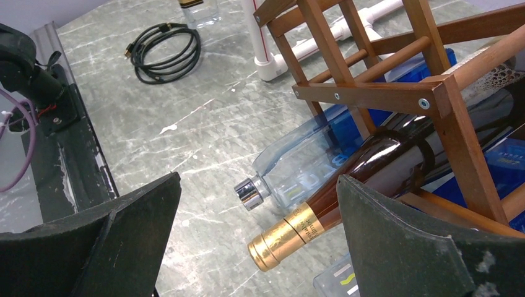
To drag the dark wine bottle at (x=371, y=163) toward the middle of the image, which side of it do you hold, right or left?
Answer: Left.
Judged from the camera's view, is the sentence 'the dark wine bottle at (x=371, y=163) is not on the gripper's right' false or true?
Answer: False.
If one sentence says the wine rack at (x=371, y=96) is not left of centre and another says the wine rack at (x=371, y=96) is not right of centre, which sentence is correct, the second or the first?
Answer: The first.
